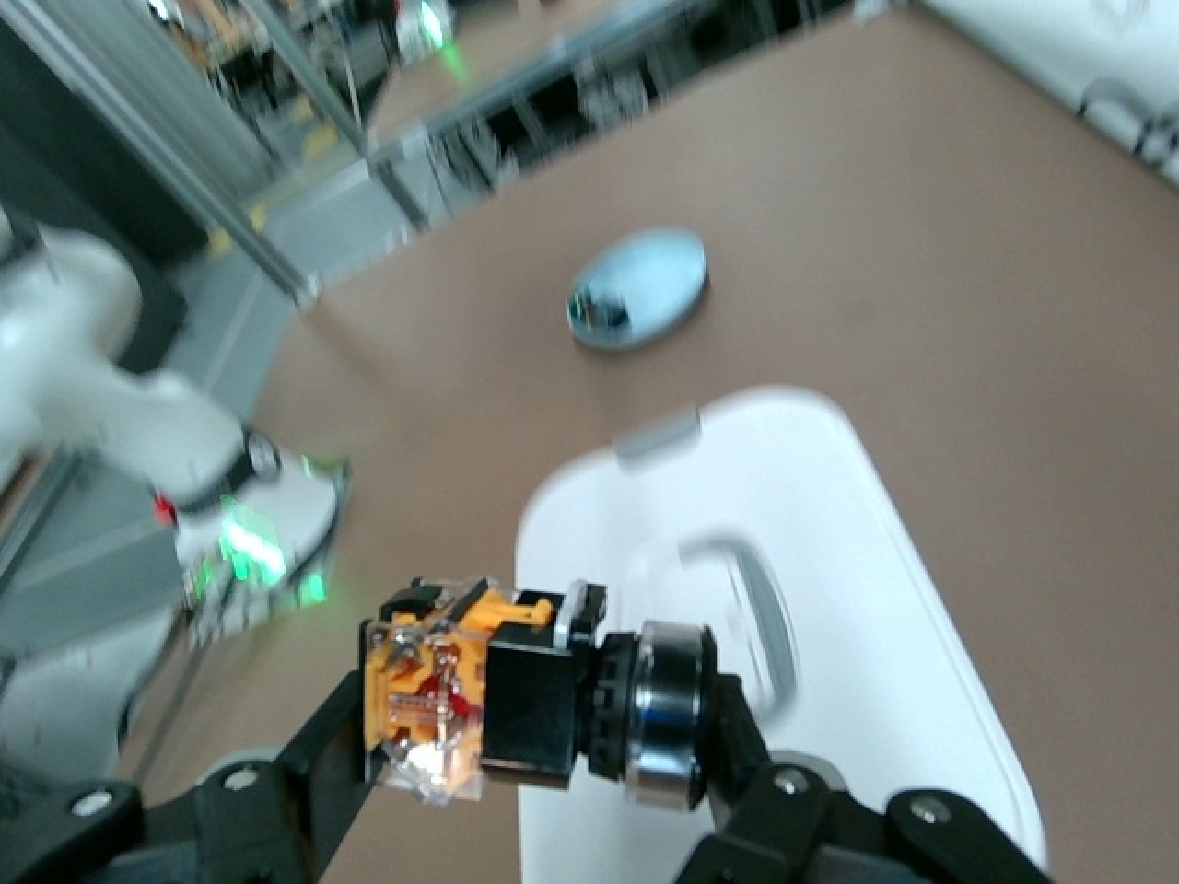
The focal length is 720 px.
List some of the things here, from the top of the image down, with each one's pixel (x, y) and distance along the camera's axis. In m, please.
light blue oval object: [640, 288]; 0.897 m
white plastic box: [761, 518]; 0.408 m

